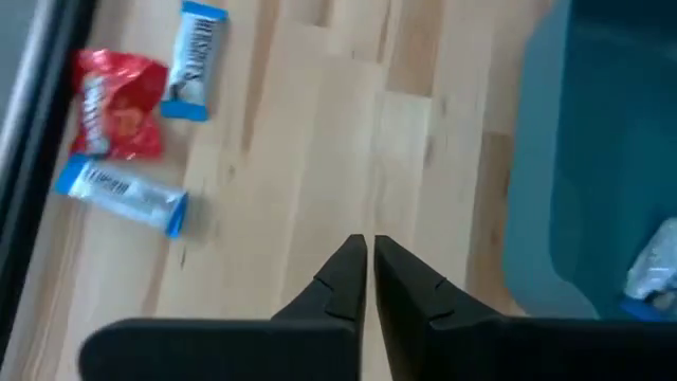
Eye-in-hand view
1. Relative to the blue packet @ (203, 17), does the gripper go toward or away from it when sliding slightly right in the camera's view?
Away from
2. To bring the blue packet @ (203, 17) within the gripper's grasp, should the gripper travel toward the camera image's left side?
Yes
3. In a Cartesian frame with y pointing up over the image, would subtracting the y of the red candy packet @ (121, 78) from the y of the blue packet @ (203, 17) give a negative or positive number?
Positive
